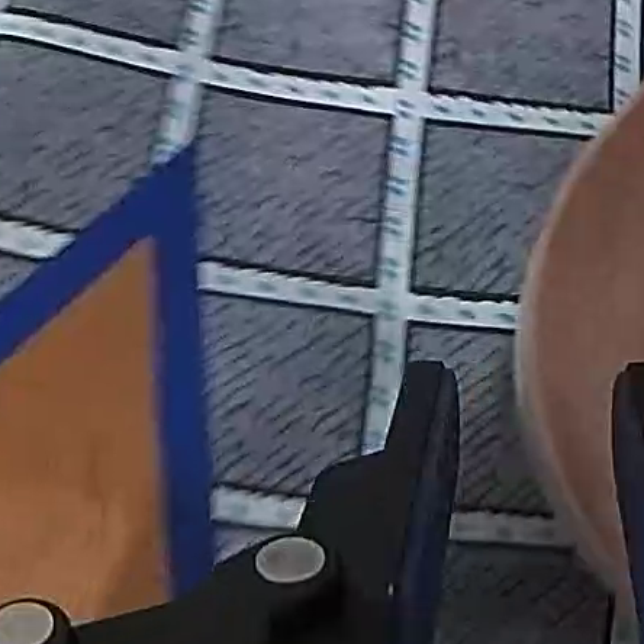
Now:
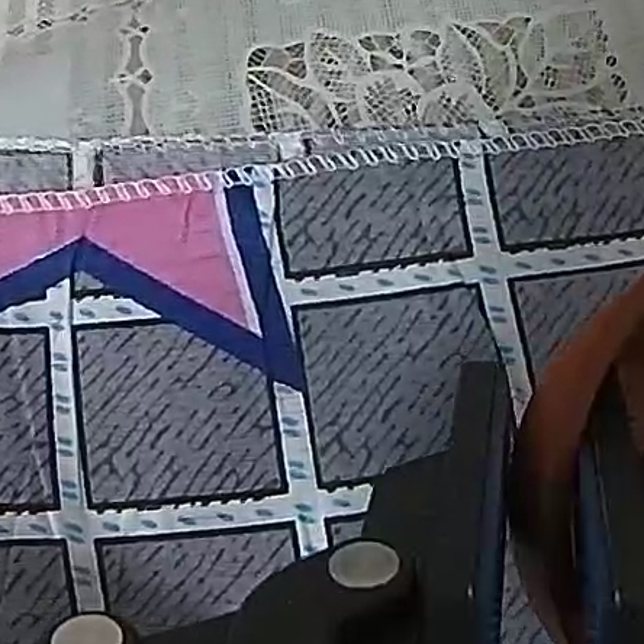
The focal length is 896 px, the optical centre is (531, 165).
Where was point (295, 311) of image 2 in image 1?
out of view
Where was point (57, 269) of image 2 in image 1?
out of view
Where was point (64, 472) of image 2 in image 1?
out of view
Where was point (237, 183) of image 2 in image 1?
out of view
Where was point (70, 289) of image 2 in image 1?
out of view
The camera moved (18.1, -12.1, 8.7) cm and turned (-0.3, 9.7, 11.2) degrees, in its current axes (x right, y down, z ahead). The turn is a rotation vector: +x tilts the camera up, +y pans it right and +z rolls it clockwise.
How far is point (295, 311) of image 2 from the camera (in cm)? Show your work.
Same point in image 1: out of view, so can't triangulate
Estimated depth ≈ 16.0 cm
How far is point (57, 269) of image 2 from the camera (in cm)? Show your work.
Same point in image 1: out of view, so can't triangulate
Estimated depth ≈ 15.0 cm
